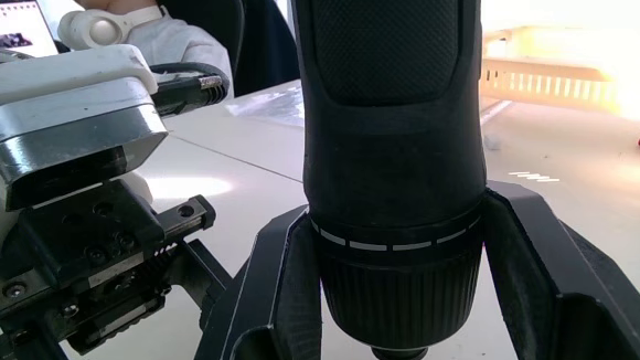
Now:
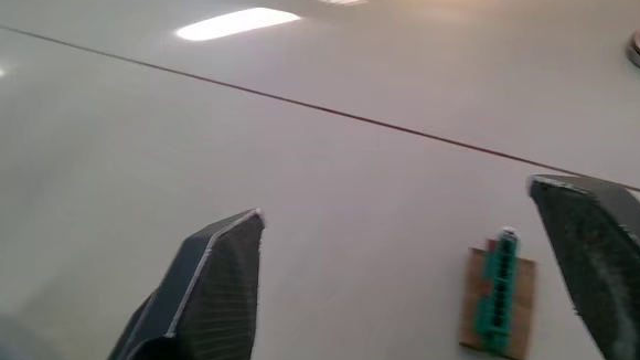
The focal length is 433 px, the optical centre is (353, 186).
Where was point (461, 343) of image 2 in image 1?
out of view
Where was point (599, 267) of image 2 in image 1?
on the gripper
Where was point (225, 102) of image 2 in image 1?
hidden
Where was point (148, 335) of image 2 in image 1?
on the gripper
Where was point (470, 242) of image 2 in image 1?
out of view
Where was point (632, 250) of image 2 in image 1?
on the gripper
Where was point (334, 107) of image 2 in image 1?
hidden
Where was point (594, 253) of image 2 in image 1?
on the gripper
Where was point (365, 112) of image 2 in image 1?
hidden
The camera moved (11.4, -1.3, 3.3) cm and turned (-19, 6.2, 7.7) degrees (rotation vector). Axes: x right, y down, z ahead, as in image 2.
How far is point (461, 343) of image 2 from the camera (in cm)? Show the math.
In image 1: out of view, so can't triangulate
Depth ~ 15.9 cm
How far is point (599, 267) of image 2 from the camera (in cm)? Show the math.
In image 1: it moves with the camera, so can't triangulate
Depth ~ 7.3 cm
